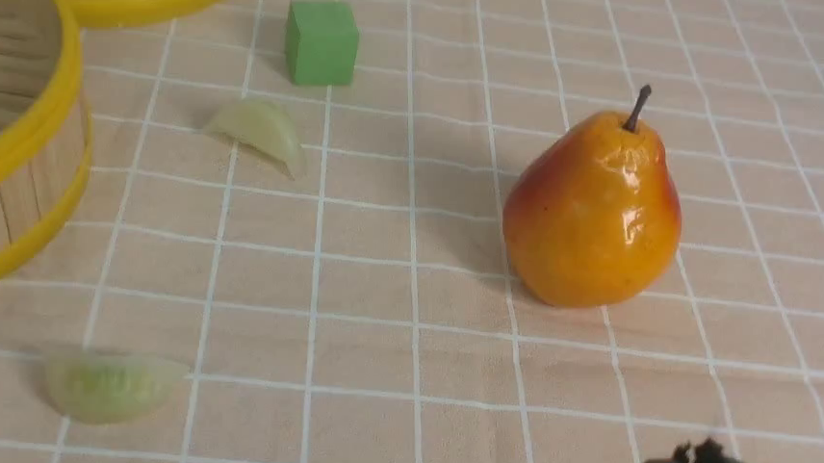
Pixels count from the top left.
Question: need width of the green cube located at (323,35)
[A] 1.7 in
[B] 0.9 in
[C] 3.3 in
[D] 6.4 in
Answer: A

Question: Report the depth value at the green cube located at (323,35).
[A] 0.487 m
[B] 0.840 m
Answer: A

